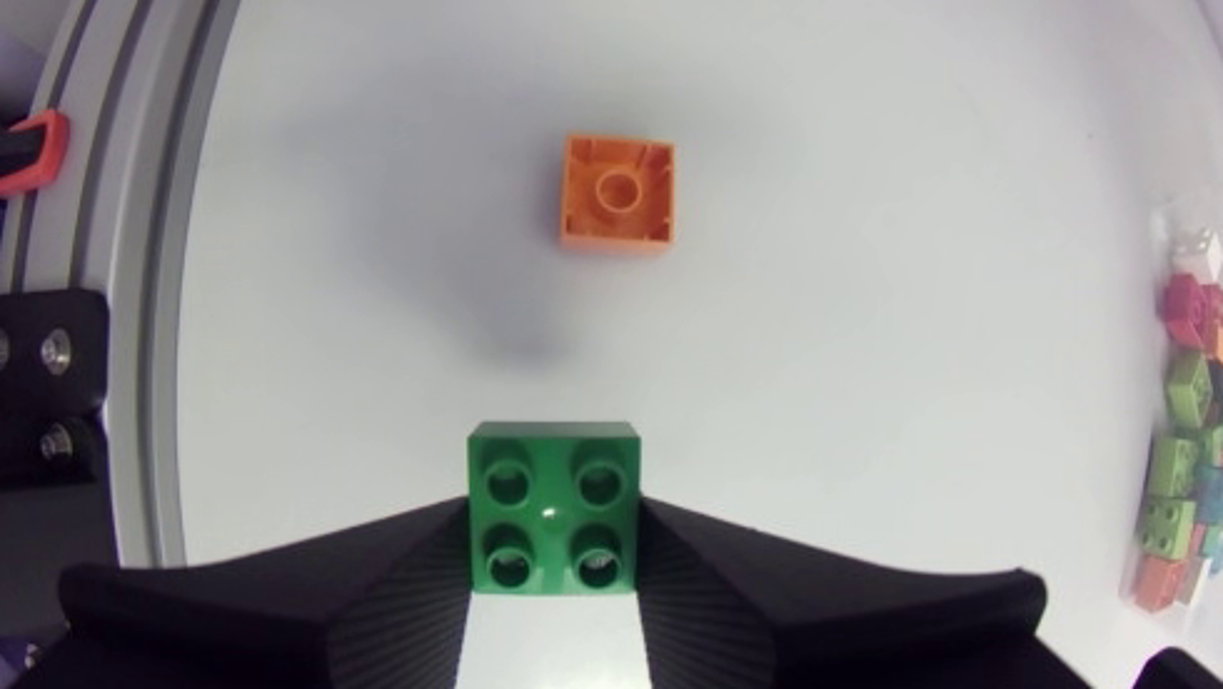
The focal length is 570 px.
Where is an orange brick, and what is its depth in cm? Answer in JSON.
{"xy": [615, 195], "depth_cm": 15.8}
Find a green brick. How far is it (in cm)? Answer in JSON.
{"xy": [552, 508], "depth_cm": 9.7}
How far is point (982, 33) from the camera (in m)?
0.18
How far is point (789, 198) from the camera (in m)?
0.18
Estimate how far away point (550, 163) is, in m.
0.18
